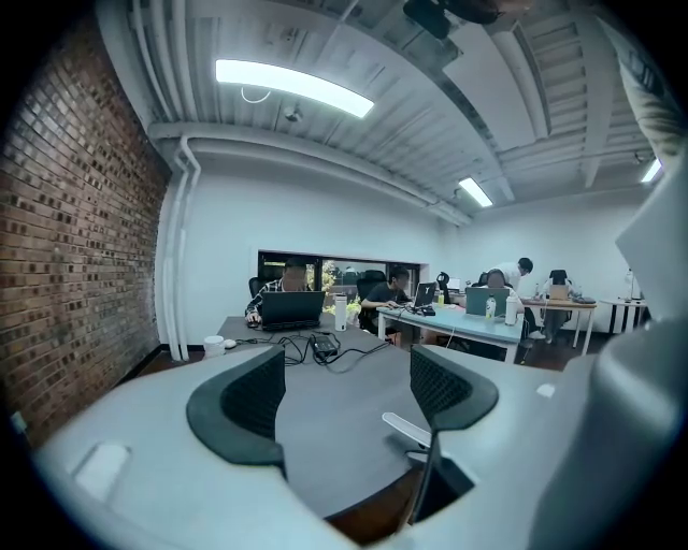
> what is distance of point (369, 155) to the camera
2.19 m
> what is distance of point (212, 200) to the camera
1.59 m
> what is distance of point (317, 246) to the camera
2.34 m
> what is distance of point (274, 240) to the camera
2.03 m
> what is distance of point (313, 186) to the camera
2.26 m
